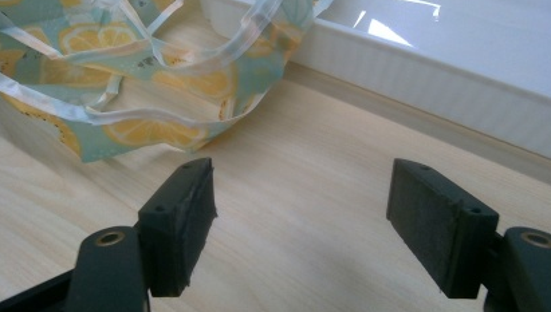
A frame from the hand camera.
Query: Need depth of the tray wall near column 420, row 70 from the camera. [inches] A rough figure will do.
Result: 6 inches.
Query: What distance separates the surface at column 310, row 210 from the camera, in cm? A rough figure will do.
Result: 15 centimeters.
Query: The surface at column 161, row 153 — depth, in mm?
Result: 172 millimeters.
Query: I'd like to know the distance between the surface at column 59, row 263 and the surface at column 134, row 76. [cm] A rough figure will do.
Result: 13 centimeters.
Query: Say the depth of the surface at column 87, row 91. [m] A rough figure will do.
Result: 0.21 meters.
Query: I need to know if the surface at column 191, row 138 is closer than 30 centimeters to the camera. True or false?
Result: True.
